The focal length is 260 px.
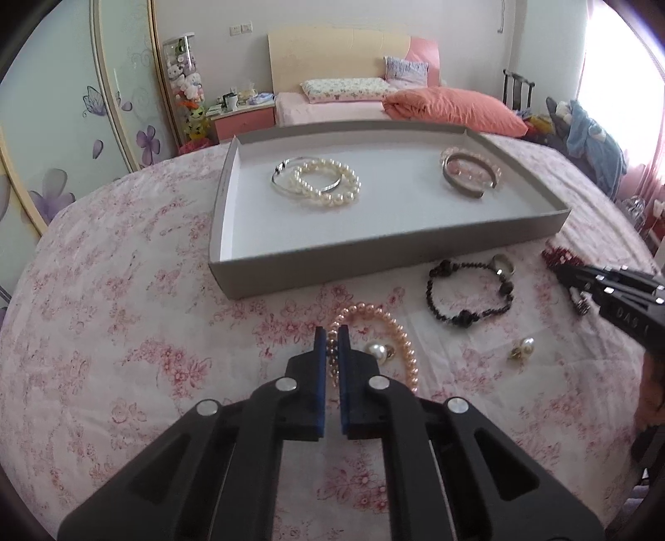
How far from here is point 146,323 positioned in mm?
141

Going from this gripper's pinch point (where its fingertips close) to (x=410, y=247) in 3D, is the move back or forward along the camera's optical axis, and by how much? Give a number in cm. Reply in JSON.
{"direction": "forward", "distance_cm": 2.1}

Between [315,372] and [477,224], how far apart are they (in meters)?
0.138

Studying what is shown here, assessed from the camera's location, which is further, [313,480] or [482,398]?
[482,398]

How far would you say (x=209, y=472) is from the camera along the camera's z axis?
0.043m

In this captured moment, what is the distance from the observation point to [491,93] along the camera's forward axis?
76.60 inches

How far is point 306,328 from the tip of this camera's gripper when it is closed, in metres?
0.019

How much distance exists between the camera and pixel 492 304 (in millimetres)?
149

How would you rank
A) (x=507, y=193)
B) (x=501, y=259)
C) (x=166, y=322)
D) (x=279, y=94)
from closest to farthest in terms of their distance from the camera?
(x=166, y=322) → (x=501, y=259) → (x=507, y=193) → (x=279, y=94)

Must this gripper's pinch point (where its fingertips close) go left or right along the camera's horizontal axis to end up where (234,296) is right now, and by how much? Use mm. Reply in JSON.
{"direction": "left", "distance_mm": 60}

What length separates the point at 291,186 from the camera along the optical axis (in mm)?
225

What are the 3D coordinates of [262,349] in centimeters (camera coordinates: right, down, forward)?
(-3.9, 4.3, 13.4)

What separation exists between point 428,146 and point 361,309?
0.268m

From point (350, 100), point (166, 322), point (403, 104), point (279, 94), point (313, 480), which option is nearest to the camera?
point (313, 480)

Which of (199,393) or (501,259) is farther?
(501,259)

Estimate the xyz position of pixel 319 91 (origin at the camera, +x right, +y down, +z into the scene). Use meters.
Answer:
(-0.078, -1.197, 1.398)

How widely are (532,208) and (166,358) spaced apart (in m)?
0.372

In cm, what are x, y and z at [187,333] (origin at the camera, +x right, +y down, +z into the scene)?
(-9.0, 3.9, 13.8)

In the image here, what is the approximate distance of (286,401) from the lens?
0.071 metres

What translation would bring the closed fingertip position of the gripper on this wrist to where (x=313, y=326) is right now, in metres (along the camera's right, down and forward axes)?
(-0.010, -0.004, 0.013)

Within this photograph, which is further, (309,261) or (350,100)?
(350,100)

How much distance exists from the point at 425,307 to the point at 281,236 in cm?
11.4

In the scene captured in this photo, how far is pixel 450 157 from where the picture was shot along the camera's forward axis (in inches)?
9.75

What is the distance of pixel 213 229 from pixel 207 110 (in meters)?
2.024

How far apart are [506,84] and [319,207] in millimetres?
2731

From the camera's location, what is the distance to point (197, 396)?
0.114 m

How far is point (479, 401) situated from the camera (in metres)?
0.110
